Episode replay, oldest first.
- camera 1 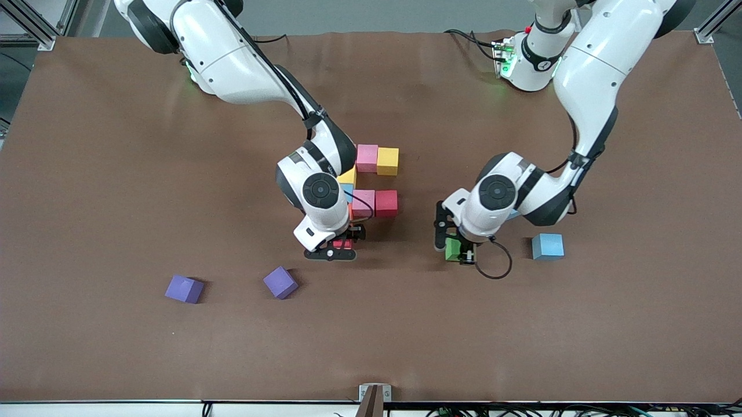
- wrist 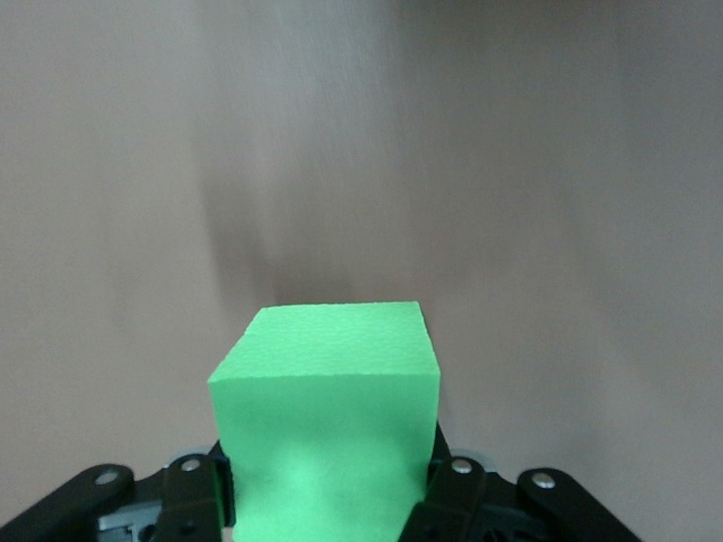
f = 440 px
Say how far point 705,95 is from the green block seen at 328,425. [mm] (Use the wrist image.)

185 mm

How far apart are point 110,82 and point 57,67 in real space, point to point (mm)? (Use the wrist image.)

23 mm

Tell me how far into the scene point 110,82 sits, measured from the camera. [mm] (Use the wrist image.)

182 mm

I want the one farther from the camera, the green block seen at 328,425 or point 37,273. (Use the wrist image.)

point 37,273

